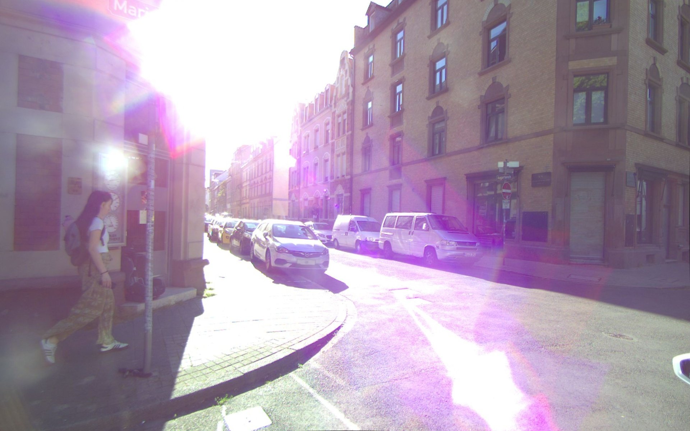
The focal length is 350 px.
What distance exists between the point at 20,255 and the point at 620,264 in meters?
15.6

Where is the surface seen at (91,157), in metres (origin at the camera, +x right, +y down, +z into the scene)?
(-3.36, -0.77, 4.65)

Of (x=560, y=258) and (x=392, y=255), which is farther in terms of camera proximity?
(x=392, y=255)

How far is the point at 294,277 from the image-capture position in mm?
9148

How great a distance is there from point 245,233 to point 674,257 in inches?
717

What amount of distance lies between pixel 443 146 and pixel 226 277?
13.6 metres

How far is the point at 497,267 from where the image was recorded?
12.0 metres

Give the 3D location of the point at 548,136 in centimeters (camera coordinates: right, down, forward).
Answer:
(751, -292, 1319)

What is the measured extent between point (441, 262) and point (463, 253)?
1601 millimetres

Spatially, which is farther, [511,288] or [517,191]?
[517,191]

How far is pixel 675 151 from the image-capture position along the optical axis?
15105mm

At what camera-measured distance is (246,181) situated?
231 ft

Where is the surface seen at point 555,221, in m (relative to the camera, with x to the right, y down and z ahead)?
(7.61, 0.11, 12.94)

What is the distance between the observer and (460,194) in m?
17.2

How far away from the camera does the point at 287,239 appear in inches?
394

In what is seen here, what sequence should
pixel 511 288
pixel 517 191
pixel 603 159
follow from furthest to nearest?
pixel 517 191, pixel 603 159, pixel 511 288

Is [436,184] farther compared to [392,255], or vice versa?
[436,184]

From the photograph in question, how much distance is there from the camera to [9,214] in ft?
13.8

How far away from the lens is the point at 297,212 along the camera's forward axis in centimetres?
4027

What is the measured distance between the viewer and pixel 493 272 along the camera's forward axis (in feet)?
35.4

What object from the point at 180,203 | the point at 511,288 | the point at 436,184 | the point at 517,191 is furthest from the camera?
the point at 436,184

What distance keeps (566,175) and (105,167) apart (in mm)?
13766

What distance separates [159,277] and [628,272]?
42.5 feet
